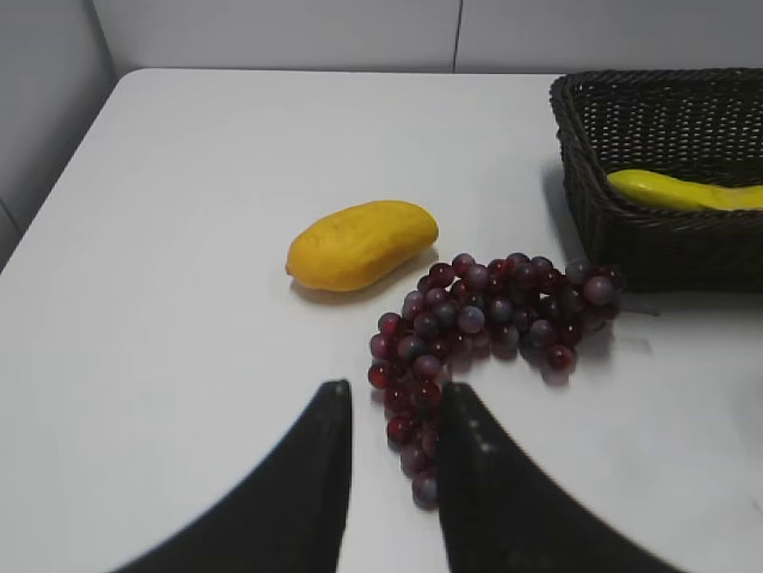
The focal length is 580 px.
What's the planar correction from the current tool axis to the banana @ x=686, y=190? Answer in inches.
9.4 in to the right; 1.5 in down
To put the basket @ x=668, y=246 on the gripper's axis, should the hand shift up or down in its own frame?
down
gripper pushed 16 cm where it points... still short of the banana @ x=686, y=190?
yes
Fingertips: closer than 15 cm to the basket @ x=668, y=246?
no
